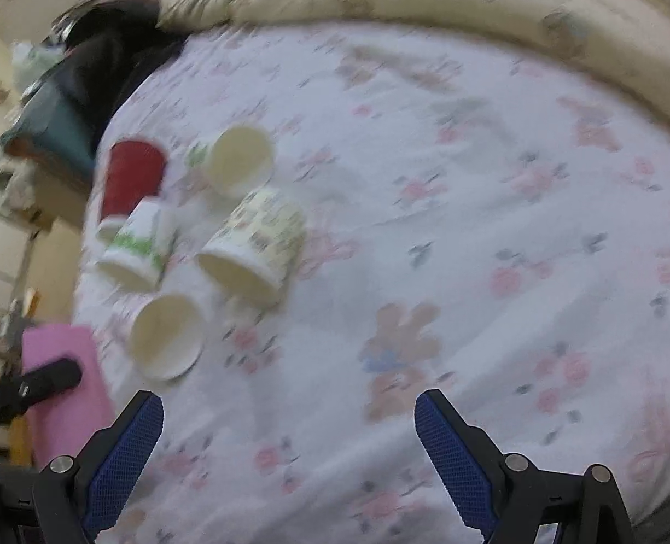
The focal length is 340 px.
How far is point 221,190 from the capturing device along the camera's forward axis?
0.292 metres

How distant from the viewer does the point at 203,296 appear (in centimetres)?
28.4

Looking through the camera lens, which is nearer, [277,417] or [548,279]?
[548,279]

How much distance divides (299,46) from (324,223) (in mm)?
349

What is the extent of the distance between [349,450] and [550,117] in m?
0.304

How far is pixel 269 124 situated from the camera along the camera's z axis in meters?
0.365

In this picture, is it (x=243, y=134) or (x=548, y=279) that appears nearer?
(x=548, y=279)

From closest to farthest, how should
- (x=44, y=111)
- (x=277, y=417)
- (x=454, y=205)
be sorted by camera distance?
(x=277, y=417) < (x=454, y=205) < (x=44, y=111)

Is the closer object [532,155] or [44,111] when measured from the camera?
[532,155]

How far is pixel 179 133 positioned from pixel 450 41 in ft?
1.270

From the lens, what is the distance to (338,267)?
0.251 meters

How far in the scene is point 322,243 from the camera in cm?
26.5

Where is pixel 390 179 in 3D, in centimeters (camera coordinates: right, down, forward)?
(4.7, -7.6, 27.0)

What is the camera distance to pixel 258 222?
0.228 meters

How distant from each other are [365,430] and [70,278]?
1770 mm

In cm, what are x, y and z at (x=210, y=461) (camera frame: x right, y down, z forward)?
(-8.9, 14.1, 21.0)

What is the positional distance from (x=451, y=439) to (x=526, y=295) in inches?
5.50

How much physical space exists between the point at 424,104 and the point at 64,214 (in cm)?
101.6

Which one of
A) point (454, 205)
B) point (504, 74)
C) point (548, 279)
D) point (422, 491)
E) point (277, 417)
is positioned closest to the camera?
point (422, 491)

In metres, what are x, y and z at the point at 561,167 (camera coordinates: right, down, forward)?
(0.178, -0.083, 0.209)

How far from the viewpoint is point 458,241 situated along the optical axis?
0.225 meters

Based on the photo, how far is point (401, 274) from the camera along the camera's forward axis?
23.0cm

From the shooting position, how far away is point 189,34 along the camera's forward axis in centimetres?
74.5
